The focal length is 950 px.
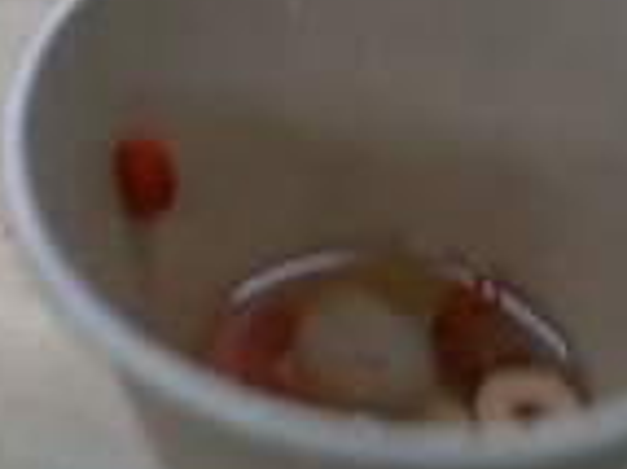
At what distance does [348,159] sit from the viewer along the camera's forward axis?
0.137 meters

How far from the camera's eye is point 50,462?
0.496ft

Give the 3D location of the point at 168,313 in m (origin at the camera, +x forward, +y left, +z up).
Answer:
(0.131, 0.020, -0.011)

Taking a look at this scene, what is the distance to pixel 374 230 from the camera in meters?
0.146

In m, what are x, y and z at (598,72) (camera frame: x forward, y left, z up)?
(0.116, -0.034, 0.020)

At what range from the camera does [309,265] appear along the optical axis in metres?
0.147

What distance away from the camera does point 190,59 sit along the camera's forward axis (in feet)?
0.380

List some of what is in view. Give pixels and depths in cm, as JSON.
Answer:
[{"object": "paper cup", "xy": [414, 309], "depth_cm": 14.2}]

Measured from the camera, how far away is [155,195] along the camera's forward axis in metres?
0.114

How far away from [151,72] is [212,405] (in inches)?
2.08

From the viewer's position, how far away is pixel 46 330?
0.549 ft

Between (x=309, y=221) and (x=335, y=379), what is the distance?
0.024 m

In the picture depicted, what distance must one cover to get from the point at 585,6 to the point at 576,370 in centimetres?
5.1

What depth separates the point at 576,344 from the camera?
13.6 centimetres
